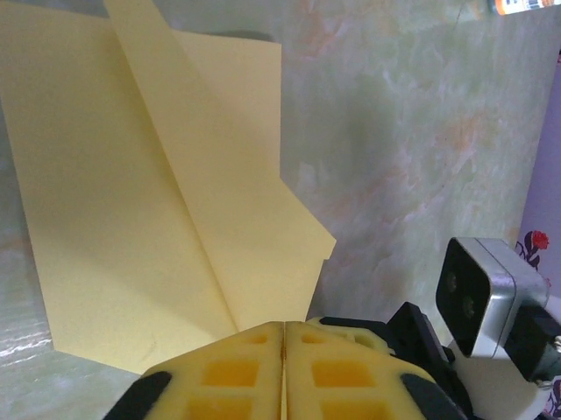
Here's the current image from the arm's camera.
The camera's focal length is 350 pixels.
**camera to the surface at 95,131 distance pls
(Unit: cm) Use a full sentence.**
As far as I can tell, the surface at 95,131 is 11 cm from the camera.

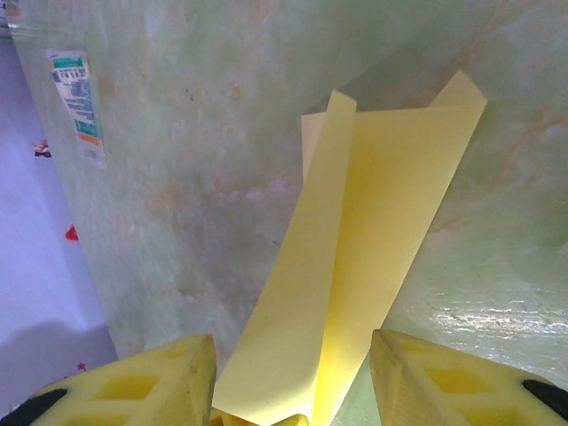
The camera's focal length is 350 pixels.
**camera to the surface at 233,307 distance pls
(Unit: cm) Use a full sentence.**
As far as I can tell, the surface at 233,307 is 25 cm from the camera.

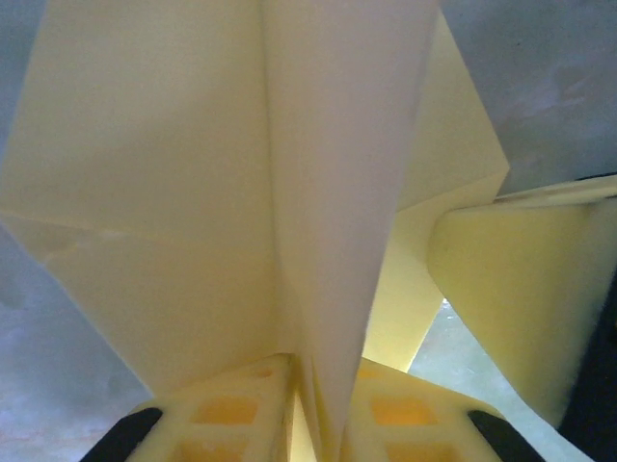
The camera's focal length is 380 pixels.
**camera to the surface at 296,152 distance pls
(Unit: cm) Use a full sentence.**
As far as I can tell, the surface at 296,152 is 8 cm from the camera.

